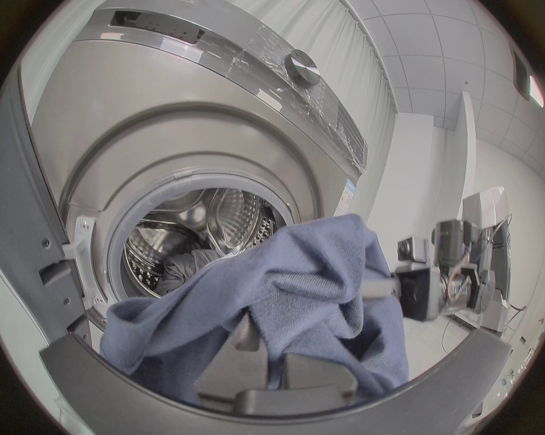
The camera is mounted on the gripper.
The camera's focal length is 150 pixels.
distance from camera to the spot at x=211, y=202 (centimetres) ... 43.7
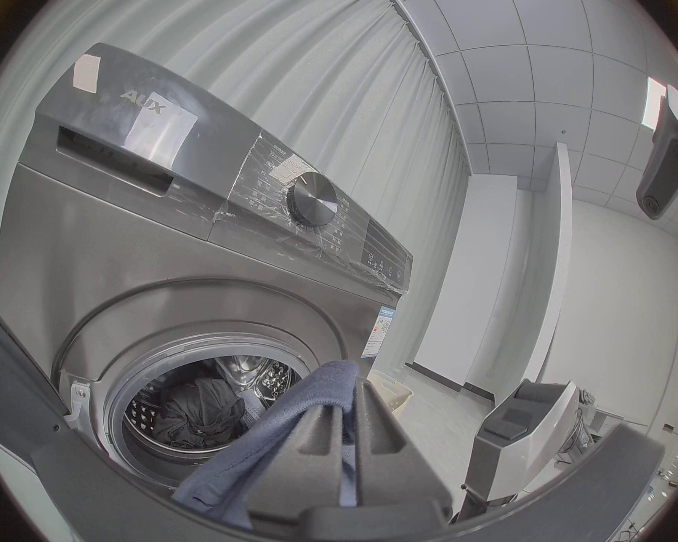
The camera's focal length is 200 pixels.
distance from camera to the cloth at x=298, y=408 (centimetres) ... 6.3
